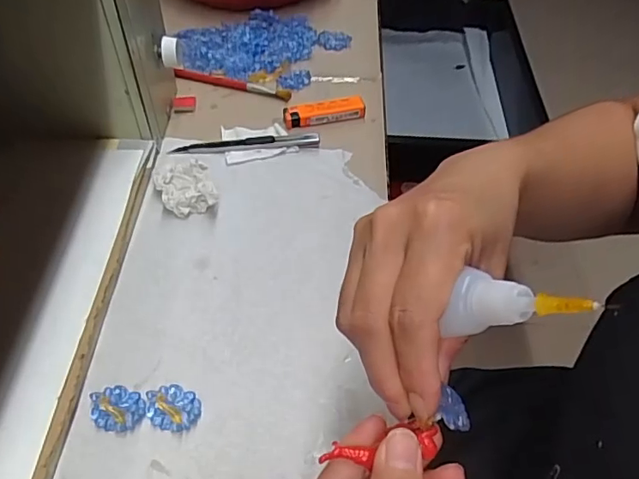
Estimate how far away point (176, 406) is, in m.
0.326
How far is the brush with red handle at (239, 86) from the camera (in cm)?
54.4
